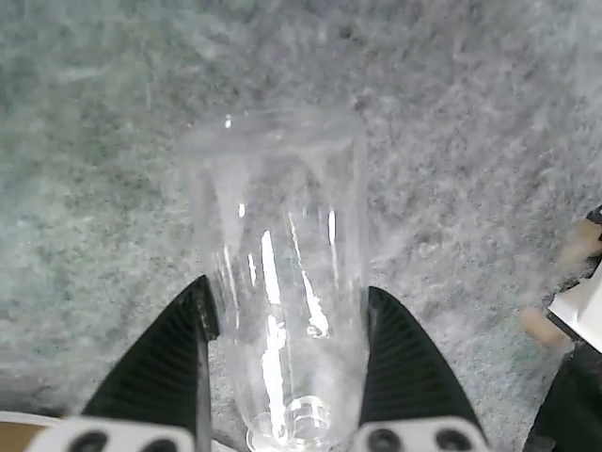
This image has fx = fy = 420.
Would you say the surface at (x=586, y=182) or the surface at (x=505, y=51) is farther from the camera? the surface at (x=586, y=182)
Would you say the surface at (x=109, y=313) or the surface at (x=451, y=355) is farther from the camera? the surface at (x=451, y=355)
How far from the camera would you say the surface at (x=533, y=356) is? 242 mm
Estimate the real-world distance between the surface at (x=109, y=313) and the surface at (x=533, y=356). 222 mm
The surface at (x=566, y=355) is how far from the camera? 252 mm
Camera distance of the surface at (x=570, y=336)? 244 mm
